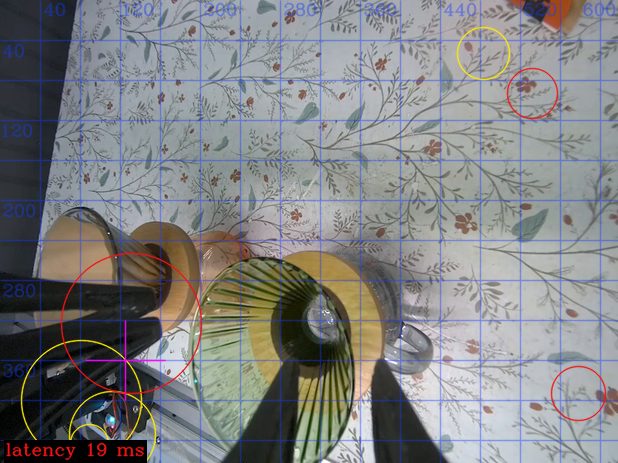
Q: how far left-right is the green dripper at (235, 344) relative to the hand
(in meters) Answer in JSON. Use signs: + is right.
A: {"right_m": -0.060}
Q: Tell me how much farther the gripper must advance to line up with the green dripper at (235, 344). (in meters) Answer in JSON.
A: {"result_m": 0.052}
